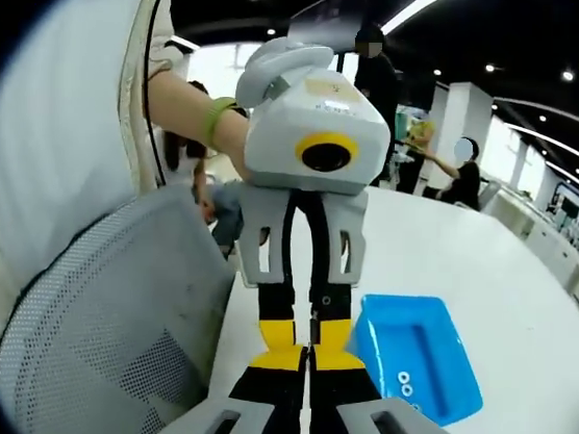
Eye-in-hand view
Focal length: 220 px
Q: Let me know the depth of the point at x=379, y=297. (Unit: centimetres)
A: 23.0 cm
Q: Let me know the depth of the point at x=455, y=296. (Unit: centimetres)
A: 30.1 cm
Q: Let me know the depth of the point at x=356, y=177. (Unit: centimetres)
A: 11.6 cm
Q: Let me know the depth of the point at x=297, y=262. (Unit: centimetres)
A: 35.6 cm
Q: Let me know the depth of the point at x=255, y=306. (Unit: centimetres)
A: 26.8 cm
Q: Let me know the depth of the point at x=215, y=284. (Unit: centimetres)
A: 27.7 cm
